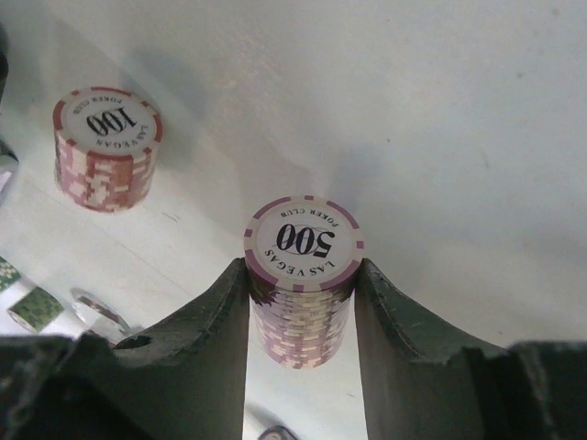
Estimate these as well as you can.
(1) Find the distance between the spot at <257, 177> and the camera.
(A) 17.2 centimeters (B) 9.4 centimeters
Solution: A
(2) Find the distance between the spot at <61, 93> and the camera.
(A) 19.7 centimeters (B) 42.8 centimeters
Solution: A
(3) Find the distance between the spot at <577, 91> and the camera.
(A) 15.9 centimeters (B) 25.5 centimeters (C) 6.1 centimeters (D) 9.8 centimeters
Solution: D
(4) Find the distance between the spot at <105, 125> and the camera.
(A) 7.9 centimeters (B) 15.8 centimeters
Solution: B
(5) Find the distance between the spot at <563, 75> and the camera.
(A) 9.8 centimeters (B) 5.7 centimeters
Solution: A
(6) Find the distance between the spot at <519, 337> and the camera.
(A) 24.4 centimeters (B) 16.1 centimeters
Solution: B
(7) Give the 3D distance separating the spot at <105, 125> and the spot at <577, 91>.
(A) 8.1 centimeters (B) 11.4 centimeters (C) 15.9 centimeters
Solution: C
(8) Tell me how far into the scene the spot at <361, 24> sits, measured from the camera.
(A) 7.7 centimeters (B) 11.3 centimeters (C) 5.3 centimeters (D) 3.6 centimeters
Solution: B
